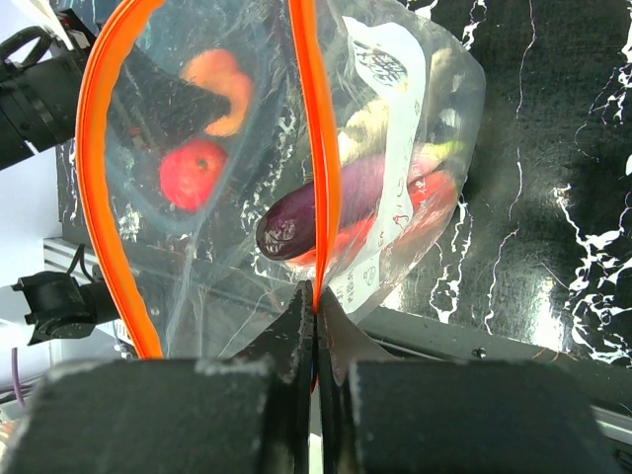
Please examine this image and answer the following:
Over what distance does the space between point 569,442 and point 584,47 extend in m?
0.32

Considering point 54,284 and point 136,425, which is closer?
point 136,425

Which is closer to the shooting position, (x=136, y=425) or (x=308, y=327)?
(x=136, y=425)

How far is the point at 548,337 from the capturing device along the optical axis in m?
0.29

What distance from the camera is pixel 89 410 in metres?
0.03

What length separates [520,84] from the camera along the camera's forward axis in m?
0.28

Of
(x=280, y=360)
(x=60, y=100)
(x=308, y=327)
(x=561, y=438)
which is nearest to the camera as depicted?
(x=561, y=438)

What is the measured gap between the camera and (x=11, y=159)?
11.29 inches

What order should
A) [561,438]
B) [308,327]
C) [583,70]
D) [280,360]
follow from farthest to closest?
[583,70]
[308,327]
[280,360]
[561,438]

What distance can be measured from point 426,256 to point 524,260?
7.7 cm

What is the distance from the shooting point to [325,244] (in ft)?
0.39

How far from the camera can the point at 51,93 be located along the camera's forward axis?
0.930ft

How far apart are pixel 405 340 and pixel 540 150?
19.5 cm

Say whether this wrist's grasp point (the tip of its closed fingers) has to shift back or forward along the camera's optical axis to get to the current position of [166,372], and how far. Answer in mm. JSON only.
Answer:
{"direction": "back", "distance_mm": 115}

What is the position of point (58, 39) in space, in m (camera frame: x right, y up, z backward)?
(-0.193, 0.149, -0.282)

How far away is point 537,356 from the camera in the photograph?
0.979 ft

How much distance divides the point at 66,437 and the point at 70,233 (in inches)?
32.18

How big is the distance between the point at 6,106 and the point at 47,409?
0.33m

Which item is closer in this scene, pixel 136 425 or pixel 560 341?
pixel 136 425

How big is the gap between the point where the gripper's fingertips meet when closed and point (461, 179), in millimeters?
208

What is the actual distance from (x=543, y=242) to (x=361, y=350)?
259mm

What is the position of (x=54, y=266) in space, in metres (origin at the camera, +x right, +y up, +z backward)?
(-0.523, -0.049, -0.754)

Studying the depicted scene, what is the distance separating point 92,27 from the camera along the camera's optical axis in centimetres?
59.2

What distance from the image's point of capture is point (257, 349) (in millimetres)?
84

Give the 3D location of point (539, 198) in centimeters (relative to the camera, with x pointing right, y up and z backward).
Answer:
(16.4, 3.1, -28.6)

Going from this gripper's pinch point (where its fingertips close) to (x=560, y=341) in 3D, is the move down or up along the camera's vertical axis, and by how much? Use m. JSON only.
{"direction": "down", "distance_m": 0.056}

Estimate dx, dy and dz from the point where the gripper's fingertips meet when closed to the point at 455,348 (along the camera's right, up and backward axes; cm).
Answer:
(11.9, -7.3, -18.4)
